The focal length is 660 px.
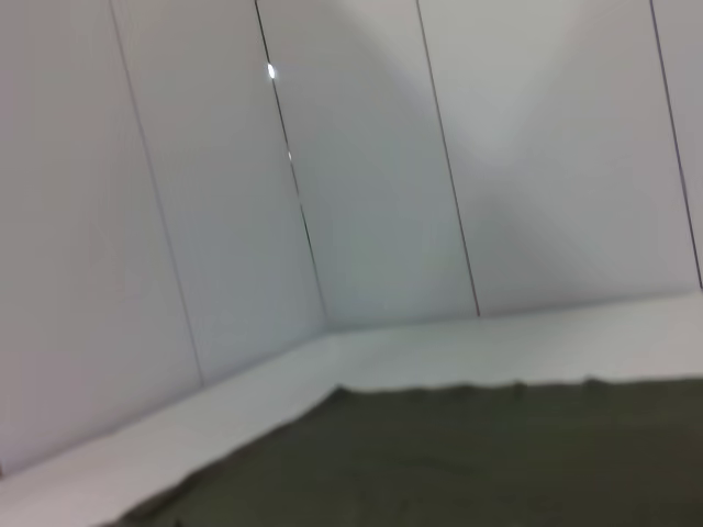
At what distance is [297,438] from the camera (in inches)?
31.25

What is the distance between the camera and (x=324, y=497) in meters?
0.59

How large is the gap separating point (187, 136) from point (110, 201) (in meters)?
0.24

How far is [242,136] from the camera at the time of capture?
4.678ft

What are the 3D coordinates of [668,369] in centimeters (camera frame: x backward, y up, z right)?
(-74.3, -11.4, 34.3)

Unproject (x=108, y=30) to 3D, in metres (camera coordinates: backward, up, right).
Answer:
(-1.193, 0.420, -0.443)

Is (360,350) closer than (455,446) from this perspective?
No

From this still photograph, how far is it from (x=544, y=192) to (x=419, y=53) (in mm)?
368

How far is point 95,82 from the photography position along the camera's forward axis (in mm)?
1150

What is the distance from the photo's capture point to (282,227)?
1.49 meters

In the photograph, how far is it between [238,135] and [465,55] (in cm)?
49.9

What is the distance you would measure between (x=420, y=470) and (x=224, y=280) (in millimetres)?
813

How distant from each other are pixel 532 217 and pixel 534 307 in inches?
6.68

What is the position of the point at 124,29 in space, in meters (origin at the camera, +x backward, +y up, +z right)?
(-1.220, 0.432, -0.423)

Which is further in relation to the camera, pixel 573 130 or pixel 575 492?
pixel 573 130

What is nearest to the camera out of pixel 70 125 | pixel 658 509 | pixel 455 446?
pixel 658 509

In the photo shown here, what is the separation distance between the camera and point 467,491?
1.754 ft

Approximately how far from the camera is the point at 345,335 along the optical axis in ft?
4.85

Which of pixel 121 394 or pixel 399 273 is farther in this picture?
pixel 399 273

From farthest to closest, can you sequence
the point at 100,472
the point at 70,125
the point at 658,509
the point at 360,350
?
the point at 360,350
the point at 70,125
the point at 100,472
the point at 658,509

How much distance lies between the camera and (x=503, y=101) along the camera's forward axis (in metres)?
1.21

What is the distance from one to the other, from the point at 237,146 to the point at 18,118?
0.47 m

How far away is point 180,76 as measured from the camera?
1.31 metres
